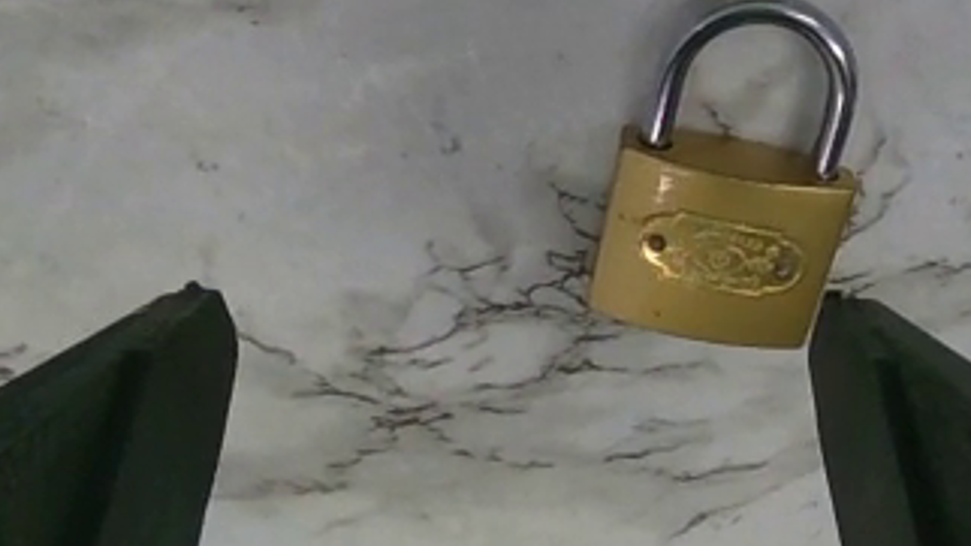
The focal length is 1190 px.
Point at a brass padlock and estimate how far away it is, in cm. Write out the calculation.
Pixel: (722, 227)
Opposite edges: (622, 140), (854, 195)
Size in pixels = √((854 - 622)² + (195 - 140)²) = 238 px
True size ≈ 3.6 cm
Depth = focal length × true size / size in pixels = 1190 × 3.6 / 238 = 18.0 cm
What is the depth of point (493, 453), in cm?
22.3
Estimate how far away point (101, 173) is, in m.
0.20
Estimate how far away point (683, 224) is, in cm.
18.2
